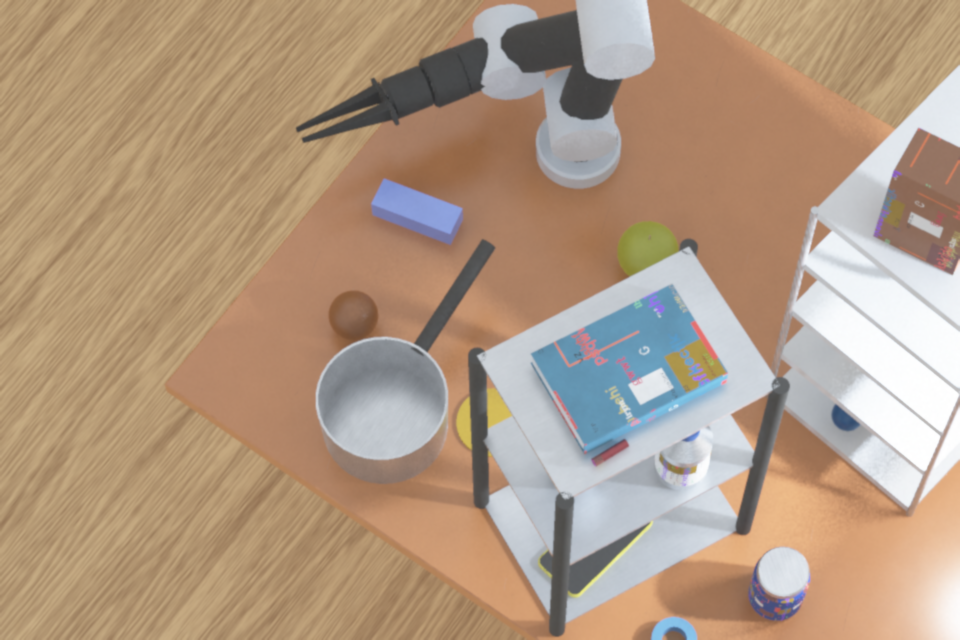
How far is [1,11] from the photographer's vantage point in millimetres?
4273

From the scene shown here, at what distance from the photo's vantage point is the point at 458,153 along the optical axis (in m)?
3.357

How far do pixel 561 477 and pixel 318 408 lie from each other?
0.540 metres

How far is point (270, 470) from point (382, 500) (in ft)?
2.602

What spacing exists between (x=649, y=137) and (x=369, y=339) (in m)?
0.521

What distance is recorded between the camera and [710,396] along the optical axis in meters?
2.689

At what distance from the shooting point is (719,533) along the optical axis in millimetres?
3118

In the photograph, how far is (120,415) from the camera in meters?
3.955

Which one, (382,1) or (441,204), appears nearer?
(441,204)

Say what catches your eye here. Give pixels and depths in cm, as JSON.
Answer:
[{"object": "jar", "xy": [779, 583], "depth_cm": 299.2}, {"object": "block", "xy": [417, 211], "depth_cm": 328.3}]

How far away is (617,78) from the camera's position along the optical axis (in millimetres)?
3081

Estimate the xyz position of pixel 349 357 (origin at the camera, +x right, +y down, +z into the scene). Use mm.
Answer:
(-170, 49, 3157)

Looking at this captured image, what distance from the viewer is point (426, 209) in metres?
3.284

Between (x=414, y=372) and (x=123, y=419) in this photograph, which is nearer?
(x=414, y=372)

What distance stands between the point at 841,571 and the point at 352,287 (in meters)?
0.753

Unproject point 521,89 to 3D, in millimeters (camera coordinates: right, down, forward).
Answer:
(56, -311, 3272)

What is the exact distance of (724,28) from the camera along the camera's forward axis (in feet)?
11.267

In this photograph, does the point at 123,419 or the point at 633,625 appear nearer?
the point at 633,625
